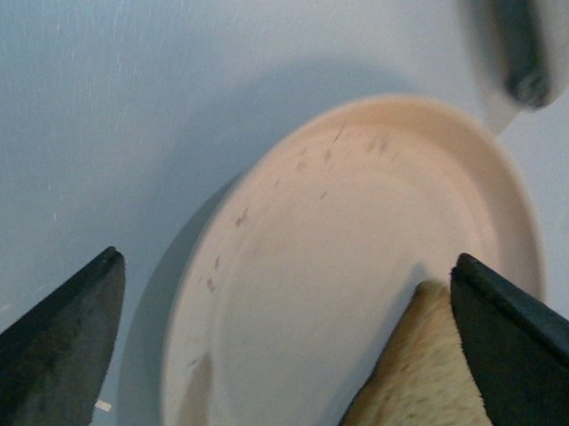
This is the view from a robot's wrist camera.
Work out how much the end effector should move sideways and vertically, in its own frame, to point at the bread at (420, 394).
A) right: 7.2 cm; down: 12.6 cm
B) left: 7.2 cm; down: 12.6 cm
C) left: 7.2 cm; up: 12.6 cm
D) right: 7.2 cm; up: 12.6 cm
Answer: A
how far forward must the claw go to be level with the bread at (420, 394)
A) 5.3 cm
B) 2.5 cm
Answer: A
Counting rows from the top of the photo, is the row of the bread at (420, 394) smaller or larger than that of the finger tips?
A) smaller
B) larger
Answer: B
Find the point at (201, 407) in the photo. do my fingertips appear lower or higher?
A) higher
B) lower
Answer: A
